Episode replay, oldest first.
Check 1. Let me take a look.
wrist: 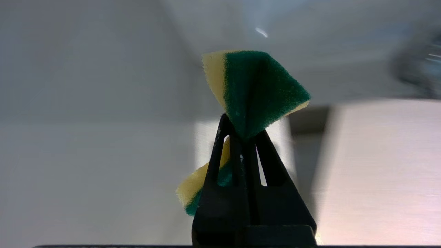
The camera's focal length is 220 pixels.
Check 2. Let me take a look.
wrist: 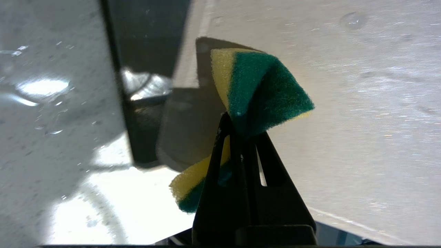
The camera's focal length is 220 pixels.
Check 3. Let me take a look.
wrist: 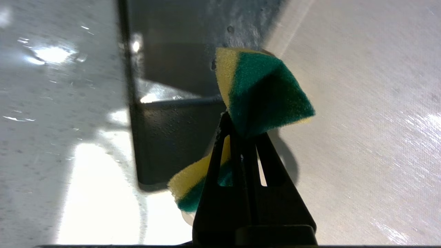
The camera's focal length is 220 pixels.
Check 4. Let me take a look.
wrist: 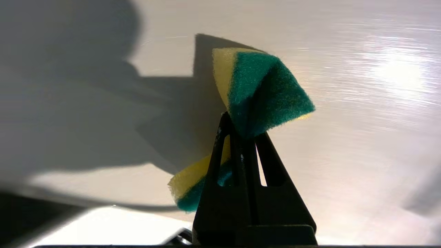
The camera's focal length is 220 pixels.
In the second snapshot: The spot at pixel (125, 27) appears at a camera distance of 7.5 inches.
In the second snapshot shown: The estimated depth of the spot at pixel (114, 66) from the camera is 7.6 inches.
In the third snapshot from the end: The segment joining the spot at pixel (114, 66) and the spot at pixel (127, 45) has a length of 0.9 inches.
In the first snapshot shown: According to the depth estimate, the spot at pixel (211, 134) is 19.9 inches from the camera.
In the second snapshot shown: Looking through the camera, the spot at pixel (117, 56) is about 7.6 inches away.
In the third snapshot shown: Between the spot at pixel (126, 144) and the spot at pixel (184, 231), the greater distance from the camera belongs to the spot at pixel (184, 231).
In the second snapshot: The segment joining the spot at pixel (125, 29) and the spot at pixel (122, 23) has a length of 0.2 inches.
